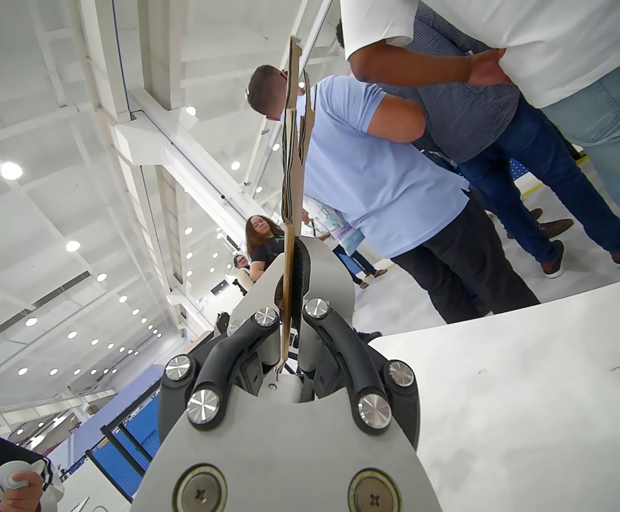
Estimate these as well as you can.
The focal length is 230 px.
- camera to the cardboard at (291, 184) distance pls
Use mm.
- 106 millimeters
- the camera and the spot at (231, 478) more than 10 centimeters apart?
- no
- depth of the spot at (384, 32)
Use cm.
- 46.0 centimeters
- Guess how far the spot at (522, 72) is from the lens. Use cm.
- 40.7 centimeters
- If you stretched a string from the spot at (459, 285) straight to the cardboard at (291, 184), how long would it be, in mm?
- 1147 millimeters
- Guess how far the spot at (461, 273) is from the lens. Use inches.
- 32.8 inches
